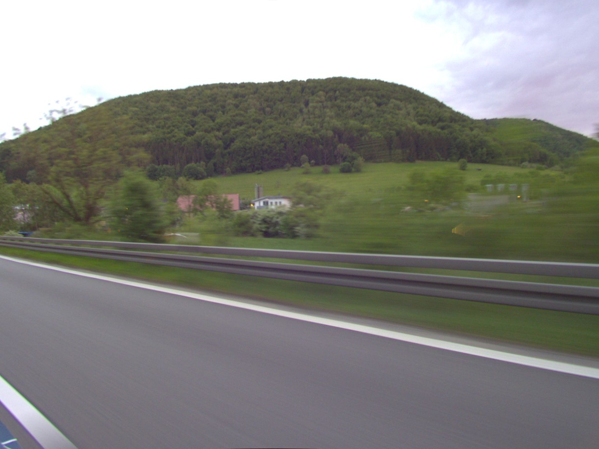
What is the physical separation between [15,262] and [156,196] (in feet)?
30.9

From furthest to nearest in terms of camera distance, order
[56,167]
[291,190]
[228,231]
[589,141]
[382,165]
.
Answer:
[291,190]
[589,141]
[56,167]
[228,231]
[382,165]

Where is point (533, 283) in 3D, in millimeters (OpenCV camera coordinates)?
(3291, 802, 5508)

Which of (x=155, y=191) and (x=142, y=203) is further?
(x=155, y=191)

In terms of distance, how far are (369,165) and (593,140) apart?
2002 inches

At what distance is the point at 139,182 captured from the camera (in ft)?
77.4

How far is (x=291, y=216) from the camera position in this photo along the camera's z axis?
77.0 meters

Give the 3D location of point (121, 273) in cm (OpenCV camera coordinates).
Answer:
(-543, 145, 1106)

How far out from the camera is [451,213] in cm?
964

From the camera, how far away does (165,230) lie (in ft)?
79.7

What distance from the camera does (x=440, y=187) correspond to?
58.5 meters

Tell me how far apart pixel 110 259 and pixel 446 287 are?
34.3 feet

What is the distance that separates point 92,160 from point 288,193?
44814 millimetres

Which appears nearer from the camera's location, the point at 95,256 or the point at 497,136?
the point at 95,256

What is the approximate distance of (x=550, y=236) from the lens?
735 centimetres

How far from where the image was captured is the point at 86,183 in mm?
33767

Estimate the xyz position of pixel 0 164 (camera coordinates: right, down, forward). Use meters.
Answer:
(-22.65, -4.44, 26.82)

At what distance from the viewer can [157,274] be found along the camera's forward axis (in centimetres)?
1012

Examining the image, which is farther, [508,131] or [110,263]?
[508,131]

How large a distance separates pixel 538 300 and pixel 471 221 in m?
4.35

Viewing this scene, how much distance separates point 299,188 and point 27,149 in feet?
174

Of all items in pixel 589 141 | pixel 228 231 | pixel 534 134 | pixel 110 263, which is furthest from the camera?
pixel 589 141

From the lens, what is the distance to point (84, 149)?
3342 cm
